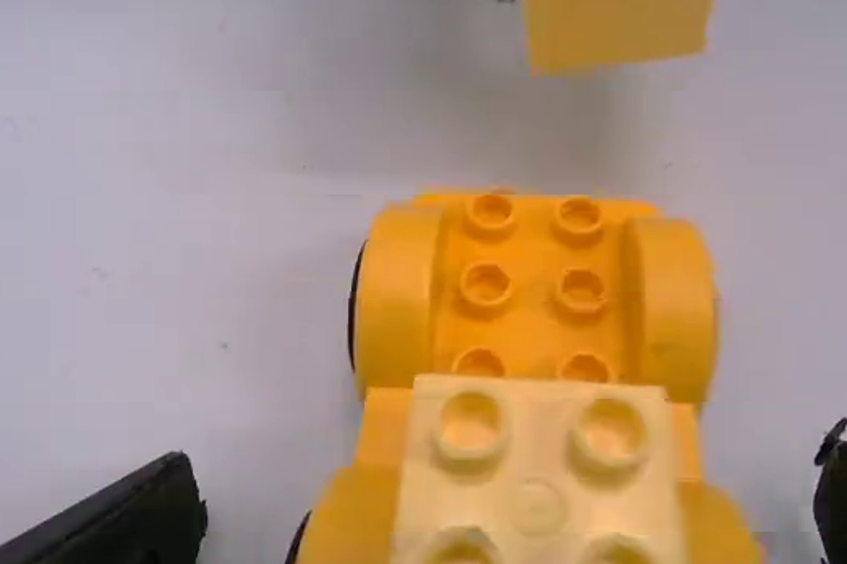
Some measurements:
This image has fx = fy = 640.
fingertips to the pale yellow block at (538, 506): 0.025 m
